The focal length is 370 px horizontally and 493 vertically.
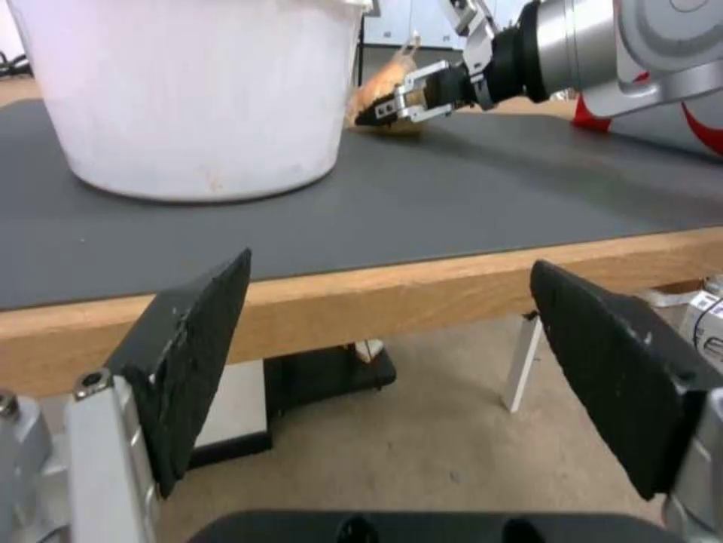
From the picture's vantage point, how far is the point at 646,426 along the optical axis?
84mm

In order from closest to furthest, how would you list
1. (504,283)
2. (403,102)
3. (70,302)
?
1. (70,302)
2. (504,283)
3. (403,102)

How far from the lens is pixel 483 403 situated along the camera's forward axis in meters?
1.26

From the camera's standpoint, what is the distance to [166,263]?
0.20m

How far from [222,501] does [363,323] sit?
3.063 feet

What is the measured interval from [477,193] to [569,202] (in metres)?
0.08

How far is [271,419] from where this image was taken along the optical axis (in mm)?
1146

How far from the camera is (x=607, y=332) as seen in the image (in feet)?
0.31

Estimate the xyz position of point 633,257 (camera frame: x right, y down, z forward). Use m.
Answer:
(0.202, -0.009, 0.269)

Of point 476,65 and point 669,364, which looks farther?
point 476,65

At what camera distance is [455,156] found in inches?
15.52

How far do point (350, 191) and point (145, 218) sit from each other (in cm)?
14.6

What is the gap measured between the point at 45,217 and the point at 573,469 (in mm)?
1296

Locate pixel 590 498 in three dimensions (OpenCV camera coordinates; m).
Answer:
(0.653, 0.479, 1.035)

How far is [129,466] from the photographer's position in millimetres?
62

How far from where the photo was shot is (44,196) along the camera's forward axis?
24.6cm

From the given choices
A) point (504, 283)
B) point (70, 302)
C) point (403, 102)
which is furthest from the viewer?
point (403, 102)

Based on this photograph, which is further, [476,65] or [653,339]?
[476,65]

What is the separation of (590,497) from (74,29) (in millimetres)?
1301

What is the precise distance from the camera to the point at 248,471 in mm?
1028

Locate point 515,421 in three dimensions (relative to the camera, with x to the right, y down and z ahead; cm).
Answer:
(51.2, 36.7, 121.4)

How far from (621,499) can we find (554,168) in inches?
40.15

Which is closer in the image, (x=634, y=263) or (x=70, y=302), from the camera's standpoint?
(x=70, y=302)
